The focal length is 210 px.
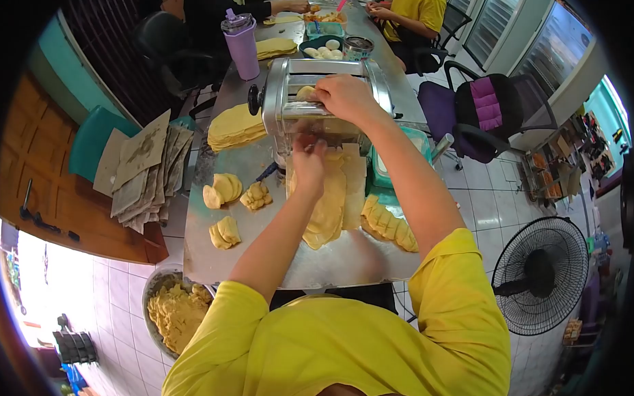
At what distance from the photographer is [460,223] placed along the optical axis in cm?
24.7

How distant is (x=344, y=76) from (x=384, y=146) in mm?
124

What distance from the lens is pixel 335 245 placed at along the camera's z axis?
45.1 centimetres

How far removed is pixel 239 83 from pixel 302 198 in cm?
56.6

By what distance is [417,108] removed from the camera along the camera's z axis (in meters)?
0.606

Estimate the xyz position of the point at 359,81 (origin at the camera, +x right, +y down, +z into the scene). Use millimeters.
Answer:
(65, -179, 284)

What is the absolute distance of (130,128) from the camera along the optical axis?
35.38 inches

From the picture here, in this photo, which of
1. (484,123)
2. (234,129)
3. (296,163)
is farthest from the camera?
(484,123)

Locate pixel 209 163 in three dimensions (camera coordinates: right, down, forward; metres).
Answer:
(-0.291, -0.093, 0.511)

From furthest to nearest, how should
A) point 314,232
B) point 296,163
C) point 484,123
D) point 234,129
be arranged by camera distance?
point 484,123
point 234,129
point 314,232
point 296,163

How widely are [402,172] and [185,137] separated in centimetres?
86.6

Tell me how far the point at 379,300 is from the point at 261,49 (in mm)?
929

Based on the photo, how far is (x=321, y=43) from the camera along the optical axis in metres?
0.621

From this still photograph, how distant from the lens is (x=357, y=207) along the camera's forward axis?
1.512ft

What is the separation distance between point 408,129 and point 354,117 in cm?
25.2

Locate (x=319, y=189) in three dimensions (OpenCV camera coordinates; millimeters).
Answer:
(5, -14, 364)

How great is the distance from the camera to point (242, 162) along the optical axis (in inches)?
20.25

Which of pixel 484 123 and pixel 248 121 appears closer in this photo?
pixel 248 121

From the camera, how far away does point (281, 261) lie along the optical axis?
33.2cm

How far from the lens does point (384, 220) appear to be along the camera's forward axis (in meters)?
0.434

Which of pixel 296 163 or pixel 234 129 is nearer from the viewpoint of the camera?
pixel 296 163

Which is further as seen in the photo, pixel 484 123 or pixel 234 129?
pixel 484 123

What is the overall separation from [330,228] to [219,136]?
375 millimetres
